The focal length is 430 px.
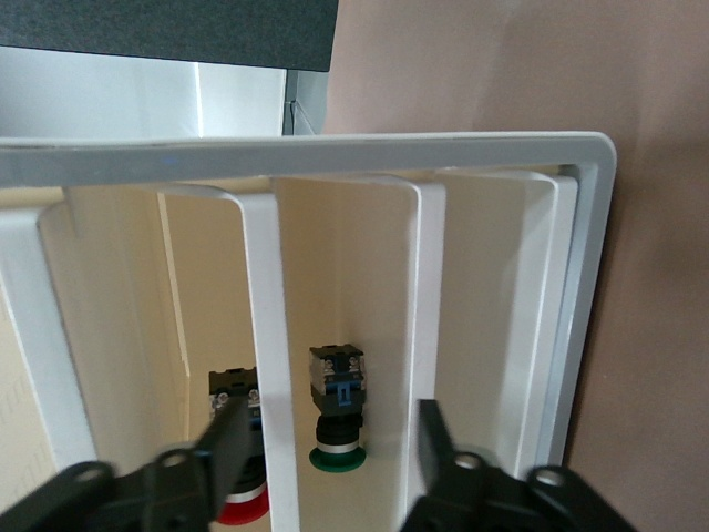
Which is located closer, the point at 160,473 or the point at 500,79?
the point at 160,473

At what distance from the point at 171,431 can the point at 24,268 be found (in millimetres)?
208

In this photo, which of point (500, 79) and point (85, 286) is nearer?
point (85, 286)

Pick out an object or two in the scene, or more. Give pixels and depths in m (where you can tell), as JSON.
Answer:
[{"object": "green cap", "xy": [337, 459], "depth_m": 0.288}, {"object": "cream drawer fronts", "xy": [345, 333]}, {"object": "red cap", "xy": [236, 508], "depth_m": 0.232}]

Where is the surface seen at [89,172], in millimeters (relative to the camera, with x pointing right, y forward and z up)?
(-75, 119, 27)

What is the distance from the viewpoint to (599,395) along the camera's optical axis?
0.691ft

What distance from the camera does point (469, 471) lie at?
4.27 inches

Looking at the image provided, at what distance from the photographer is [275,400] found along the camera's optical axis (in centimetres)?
15.5

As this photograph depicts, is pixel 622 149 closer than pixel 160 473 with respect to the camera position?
No

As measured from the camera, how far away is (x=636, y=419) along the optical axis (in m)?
0.193

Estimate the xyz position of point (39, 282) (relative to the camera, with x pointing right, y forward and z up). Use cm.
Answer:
(-9.0, 12.0, -0.3)

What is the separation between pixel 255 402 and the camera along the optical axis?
0.231 metres

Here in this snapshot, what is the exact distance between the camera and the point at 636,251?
0.187 m

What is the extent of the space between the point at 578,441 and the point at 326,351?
0.159 m

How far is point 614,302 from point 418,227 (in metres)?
0.106

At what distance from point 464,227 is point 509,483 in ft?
0.558

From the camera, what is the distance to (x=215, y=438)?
12.8 centimetres

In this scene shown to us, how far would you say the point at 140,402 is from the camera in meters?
0.212
